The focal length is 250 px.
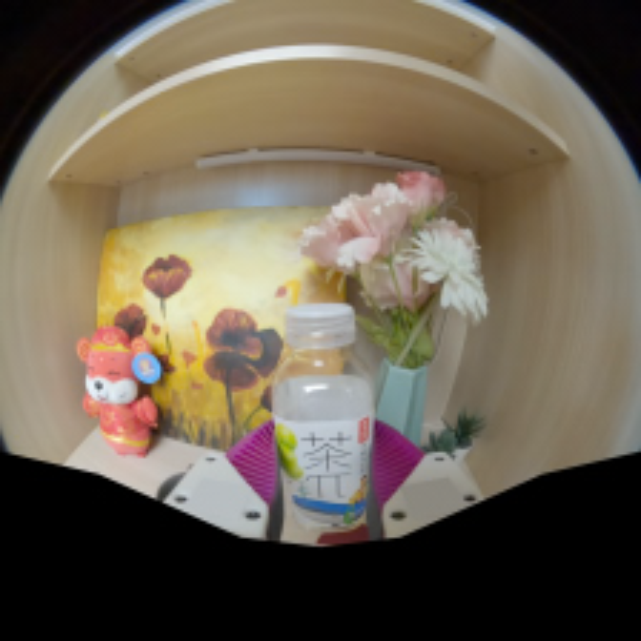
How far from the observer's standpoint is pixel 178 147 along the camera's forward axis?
0.262m

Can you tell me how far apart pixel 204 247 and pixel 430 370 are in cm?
44.9

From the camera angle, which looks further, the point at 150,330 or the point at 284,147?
the point at 150,330

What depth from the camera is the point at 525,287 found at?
0.252 meters

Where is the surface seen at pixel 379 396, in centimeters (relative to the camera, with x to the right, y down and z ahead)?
(7.3, 9.7, 30.1)

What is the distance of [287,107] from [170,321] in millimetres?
352

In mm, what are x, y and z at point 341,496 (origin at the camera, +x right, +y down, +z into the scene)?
(11, 94, 108)

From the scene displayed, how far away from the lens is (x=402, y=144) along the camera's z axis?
0.899ft

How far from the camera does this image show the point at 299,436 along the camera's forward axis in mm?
106

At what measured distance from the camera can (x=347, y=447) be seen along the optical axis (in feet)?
0.348

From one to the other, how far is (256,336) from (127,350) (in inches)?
8.57

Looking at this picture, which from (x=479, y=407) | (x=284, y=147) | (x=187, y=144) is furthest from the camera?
(x=479, y=407)

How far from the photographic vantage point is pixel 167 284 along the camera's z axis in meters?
0.350

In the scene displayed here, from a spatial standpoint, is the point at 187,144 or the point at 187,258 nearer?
the point at 187,144

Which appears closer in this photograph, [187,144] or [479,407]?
[187,144]

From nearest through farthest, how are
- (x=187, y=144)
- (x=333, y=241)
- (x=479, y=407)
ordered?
(x=333, y=241) < (x=187, y=144) < (x=479, y=407)

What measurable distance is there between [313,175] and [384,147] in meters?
0.127

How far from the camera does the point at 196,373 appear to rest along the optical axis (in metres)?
0.355

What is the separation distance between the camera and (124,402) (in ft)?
0.920

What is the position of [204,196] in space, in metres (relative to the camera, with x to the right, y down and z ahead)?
(-0.207, -0.219, 0.370)

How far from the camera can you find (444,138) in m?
0.223

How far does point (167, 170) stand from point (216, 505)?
517 millimetres
